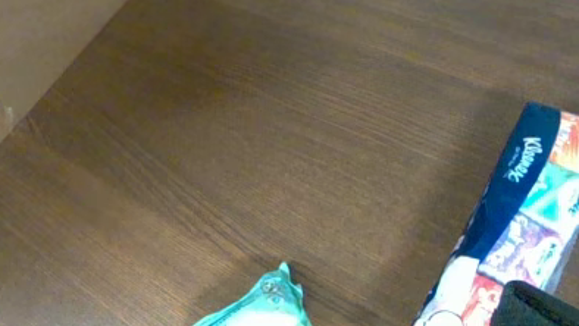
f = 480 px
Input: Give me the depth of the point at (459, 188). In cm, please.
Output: 44.3cm.
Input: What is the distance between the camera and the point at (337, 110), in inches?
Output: 20.0in.
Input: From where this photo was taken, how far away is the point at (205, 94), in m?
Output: 0.552m.
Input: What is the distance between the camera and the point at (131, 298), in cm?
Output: 45.2cm.
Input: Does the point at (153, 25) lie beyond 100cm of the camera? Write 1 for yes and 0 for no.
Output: 0
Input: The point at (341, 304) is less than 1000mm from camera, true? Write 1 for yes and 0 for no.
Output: 1
